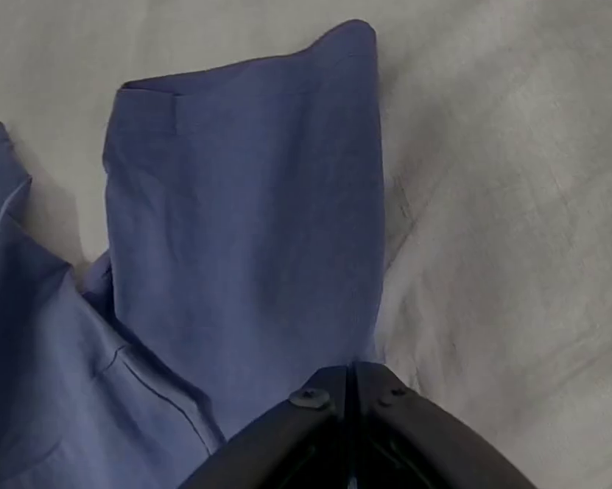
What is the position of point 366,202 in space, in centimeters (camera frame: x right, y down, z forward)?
(2.1, -1.5, 14.6)

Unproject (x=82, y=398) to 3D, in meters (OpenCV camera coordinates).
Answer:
(-0.100, 0.070, 0.166)

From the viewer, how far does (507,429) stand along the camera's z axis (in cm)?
13.3

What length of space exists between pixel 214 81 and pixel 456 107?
0.108 metres

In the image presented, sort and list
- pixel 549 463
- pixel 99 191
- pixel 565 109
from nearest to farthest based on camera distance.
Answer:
pixel 549 463
pixel 565 109
pixel 99 191

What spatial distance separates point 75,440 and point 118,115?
6.04 inches

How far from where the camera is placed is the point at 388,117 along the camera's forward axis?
0.169 m

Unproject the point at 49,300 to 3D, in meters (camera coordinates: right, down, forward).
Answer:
(-0.123, 0.030, 0.179)

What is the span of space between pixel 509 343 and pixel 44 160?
0.788ft

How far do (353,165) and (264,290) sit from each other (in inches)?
2.18

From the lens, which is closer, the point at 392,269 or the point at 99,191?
the point at 392,269

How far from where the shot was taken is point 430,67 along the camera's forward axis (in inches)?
6.65

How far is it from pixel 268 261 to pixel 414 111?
3.44 inches

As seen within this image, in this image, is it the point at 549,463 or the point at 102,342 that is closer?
the point at 549,463

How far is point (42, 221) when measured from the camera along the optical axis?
0.631ft

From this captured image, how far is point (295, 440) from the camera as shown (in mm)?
78

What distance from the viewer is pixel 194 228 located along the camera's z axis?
16.2cm

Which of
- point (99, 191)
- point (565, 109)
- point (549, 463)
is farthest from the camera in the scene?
point (99, 191)

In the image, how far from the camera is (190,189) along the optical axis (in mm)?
165

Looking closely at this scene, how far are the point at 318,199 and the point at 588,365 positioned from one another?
0.396 feet

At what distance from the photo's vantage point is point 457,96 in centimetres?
16.4

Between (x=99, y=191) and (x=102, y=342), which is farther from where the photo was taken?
(x=99, y=191)

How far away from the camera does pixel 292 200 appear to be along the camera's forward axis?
151 mm
